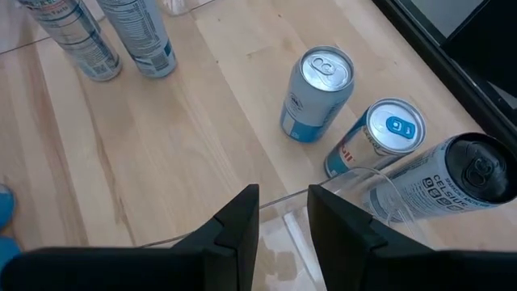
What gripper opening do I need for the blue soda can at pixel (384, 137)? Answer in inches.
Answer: I'd put it at 2.0 inches.
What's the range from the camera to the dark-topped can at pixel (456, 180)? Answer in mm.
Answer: Looks like 185 millimeters.
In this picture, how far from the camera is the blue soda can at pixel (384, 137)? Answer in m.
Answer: 0.218 meters.
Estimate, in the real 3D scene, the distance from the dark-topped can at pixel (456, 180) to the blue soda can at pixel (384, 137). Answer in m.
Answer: Somewhere around 0.059 meters.
